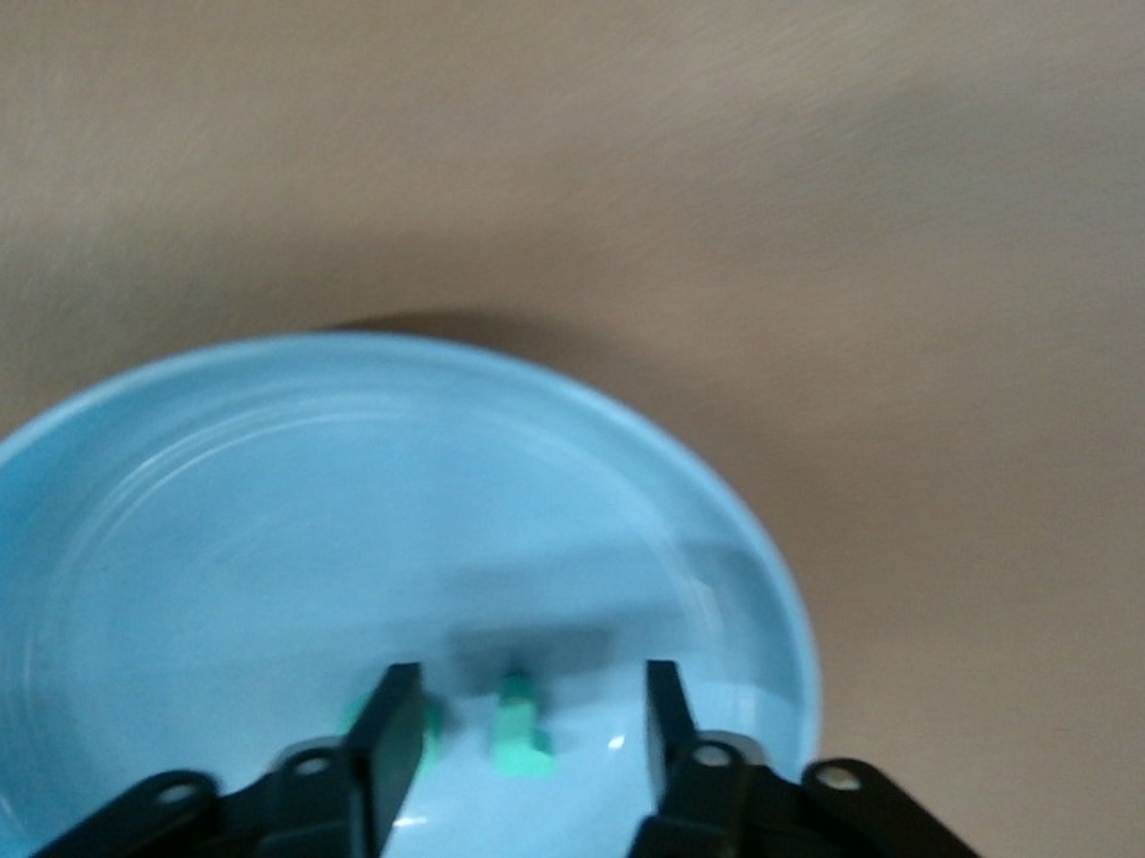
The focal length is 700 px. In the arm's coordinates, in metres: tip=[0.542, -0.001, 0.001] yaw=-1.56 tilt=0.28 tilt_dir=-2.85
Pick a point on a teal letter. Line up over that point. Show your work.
Teal letter: pixel (523, 733)
Spot straight below the gripper: (533, 680)
Offset right in the image ≈ -0.003 m
Offset up in the image ≈ -0.011 m
Image right, in the arm's axes = (cos(yaw), sin(yaw)) = (cos(-1.56), sin(-1.56)) = (0.011, -1.000)
Image up, in the arm's axes = (-sin(yaw), cos(yaw)) = (1.000, 0.011)
Move = offset right * image right + offset up * image up = -0.003 * (0.011, -1.000) + (-0.011) * (1.000, 0.011) = (-0.011, 0.003) m
New position = tip + move = (0.542, -0.001) + (-0.011, 0.003) = (0.531, 0.002) m
Distance to move = sqrt((-0.011)^2 + 0.003^2) = 0.011 m
Lined up already (within 0.02 m)? 0.011 < 0.02, so yes
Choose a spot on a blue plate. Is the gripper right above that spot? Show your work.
Blue plate: pixel (215, 537)
Spot straight below the gripper: (533, 680)
Offset right in the image ≈ -0.070 m
Offset up in the image ≈ 0.043 m
Image right, in the arm's axes = (cos(yaw), sin(yaw)) = (cos(-1.56), sin(-1.56)) = (0.011, -1.000)
Image up, in the arm's axes = (-sin(yaw), cos(yaw)) = (1.000, 0.011)
Move = offset right * image right + offset up * image up = -0.070 * (0.011, -1.000) + 0.043 * (1.000, 0.011) = (0.042, 0.070) m
New position = tip + move = (0.542, -0.001) + (0.042, 0.070) = (0.584, 0.069) m
Distance to move = sqrt(0.042^2 + 0.070^2) = 0.082 m
Lined up (within 0.02 m)? 0.082 >= 0.02, so no
